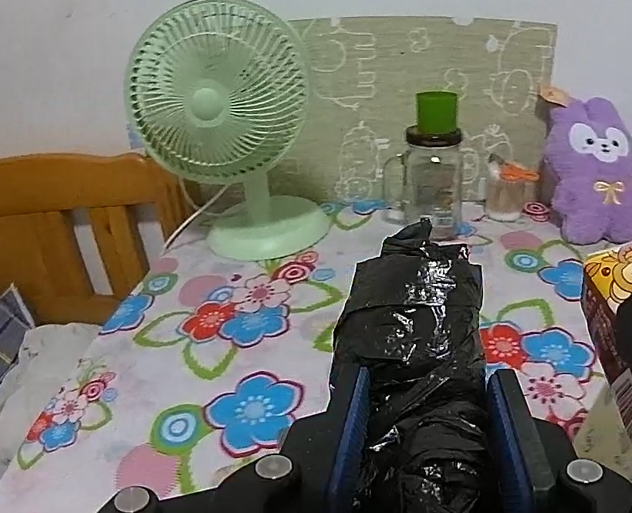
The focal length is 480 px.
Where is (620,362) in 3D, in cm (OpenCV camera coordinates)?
(7.9, 2.9, 10.5)

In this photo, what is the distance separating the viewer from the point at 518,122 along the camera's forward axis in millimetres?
643

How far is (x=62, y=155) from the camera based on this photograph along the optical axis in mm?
770

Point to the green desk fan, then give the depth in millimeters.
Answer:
(222, 125), 487 millimeters

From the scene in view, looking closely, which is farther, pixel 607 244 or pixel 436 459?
pixel 607 244

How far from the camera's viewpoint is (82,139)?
2.542 ft

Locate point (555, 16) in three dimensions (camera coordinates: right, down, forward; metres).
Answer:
(0.326, -0.351, 0.555)

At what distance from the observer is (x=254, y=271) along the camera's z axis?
585mm

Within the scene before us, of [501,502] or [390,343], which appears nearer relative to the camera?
[501,502]

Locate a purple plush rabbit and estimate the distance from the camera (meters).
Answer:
(596, 173), 0.533 meters

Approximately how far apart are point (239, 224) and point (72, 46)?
1.512 feet

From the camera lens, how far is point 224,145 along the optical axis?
0.504 meters

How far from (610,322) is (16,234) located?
1.050 m

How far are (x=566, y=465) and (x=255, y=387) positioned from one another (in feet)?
1.171

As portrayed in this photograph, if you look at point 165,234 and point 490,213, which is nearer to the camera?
point 490,213

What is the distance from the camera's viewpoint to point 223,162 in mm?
520

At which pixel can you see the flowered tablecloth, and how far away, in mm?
(234,334), 475 mm

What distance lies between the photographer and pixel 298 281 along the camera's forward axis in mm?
553

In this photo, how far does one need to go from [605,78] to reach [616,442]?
592mm

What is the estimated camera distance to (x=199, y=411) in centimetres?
38.5
